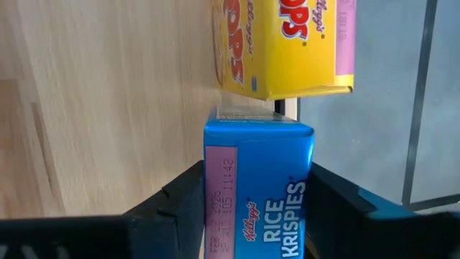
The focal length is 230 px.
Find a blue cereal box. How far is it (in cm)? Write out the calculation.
Position in the image: (257, 142)
Edge pixels: (205, 182), (305, 182)
Size in pixels = 305 - 205 = 100 px
True size: about 3.7 cm
Depth = focal length * true size / size in pixels = 230 * 3.7 / 100 = 8.5 cm
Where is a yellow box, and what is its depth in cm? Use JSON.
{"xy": [283, 39], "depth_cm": 9.0}
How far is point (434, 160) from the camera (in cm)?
152.2
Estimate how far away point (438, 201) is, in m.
1.617
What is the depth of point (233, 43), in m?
0.134
